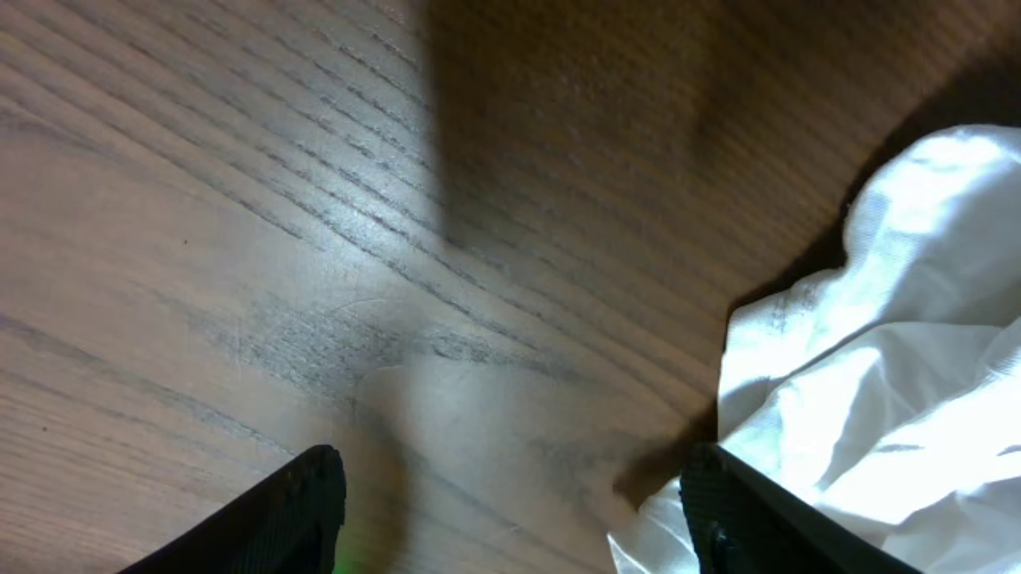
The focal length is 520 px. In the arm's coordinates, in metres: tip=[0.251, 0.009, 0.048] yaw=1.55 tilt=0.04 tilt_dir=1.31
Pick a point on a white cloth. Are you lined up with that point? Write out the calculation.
White cloth: pixel (870, 373)
Spot straight below the gripper: (504, 306)
Error right in the picture ≈ 0.105 m
Error up in the picture ≈ -0.016 m
Picture right, in the arm's axes = (cos(yaw), sin(yaw)) = (cos(1.55), sin(1.55)) = (0.021, 1.000)
Picture up, in the arm's axes = (-sin(yaw), cos(yaw)) = (-1.000, 0.021)
Move = error right × picture right + error up × picture up = 0.105 × (0.021, 1.000) + (-0.016) × (-1.000, 0.021) = (0.018, 0.105) m
Goal = tip + move = (0.251, 0.009) + (0.018, 0.105) = (0.269, 0.114) m
Distance to move = √(0.018² + 0.105²) = 0.107 m
Lined up (within 0.02 m)? 0.107 ≥ 0.02, so no
